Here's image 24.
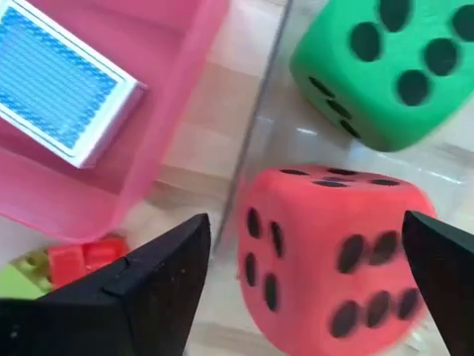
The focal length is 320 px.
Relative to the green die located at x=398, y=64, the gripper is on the left.
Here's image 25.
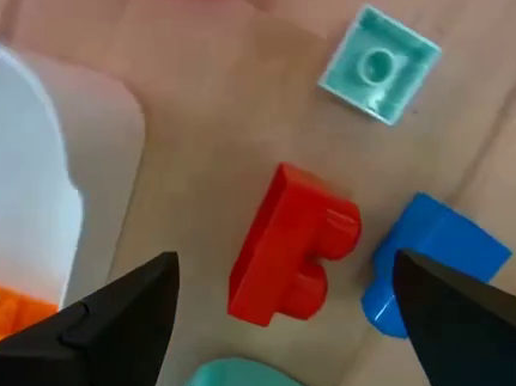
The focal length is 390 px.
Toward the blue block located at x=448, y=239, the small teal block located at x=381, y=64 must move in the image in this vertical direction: down.
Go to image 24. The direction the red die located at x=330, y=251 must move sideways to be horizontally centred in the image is left.
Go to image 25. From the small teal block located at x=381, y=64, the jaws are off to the left as seen in the photo.
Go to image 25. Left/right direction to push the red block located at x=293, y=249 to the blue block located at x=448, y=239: right.
